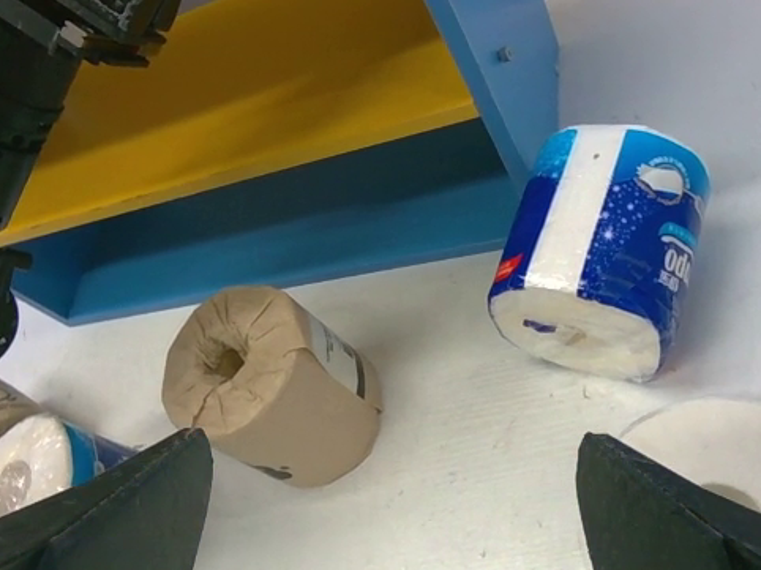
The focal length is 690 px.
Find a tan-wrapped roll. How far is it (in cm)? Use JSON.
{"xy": [269, 384], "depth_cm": 39.8}
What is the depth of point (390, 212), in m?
0.562
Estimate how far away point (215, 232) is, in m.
0.652
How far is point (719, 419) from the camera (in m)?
0.291
